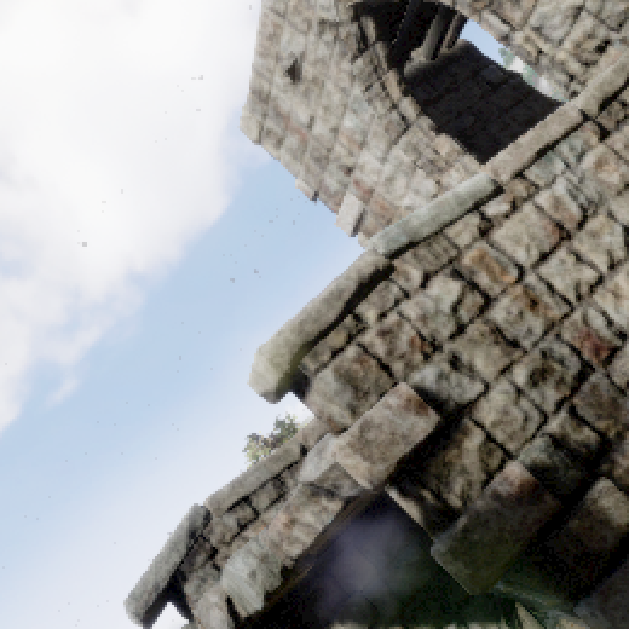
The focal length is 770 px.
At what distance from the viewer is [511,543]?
4.40m

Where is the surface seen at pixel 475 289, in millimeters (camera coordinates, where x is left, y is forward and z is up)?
(-1128, 5551, 143)

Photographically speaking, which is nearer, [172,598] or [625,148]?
[625,148]

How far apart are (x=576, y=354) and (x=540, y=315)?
0.37 meters

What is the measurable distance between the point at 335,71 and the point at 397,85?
0.90 meters

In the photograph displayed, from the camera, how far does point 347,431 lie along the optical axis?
15.2ft

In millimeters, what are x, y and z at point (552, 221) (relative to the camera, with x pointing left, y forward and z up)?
(-1794, 6058, 656)

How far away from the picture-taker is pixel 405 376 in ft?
16.5

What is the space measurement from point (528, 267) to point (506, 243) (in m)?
0.24

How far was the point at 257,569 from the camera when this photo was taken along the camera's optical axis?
594cm

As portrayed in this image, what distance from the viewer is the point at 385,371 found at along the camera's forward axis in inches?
198

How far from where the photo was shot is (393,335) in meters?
5.20

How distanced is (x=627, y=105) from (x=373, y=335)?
3436mm

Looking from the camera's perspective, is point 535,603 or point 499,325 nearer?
point 535,603

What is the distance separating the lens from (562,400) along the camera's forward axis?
5.18 m

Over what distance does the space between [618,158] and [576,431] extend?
2609 millimetres

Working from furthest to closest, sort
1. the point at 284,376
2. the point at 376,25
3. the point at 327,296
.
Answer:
the point at 376,25 > the point at 327,296 > the point at 284,376

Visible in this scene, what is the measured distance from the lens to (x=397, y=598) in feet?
24.3

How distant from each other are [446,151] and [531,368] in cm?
520

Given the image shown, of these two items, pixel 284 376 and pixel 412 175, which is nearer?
pixel 284 376

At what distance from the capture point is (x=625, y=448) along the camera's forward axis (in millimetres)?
5067

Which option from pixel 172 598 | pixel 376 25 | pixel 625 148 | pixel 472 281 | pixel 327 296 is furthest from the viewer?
pixel 376 25

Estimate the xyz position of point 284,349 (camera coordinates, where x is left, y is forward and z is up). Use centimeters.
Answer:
(19, 494, -25)
